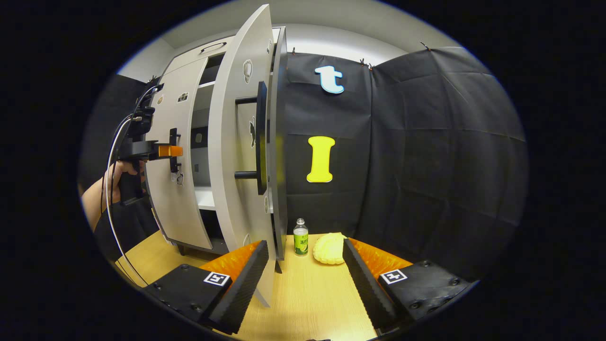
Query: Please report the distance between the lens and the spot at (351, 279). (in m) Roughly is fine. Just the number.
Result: 0.42
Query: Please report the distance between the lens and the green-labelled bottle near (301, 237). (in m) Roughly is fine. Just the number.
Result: 0.54
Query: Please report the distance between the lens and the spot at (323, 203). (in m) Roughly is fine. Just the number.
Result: 0.87
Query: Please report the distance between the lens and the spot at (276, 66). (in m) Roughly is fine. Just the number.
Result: 0.30
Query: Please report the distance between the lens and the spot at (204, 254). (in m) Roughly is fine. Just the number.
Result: 0.49
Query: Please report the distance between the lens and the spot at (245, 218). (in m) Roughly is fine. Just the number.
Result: 0.18
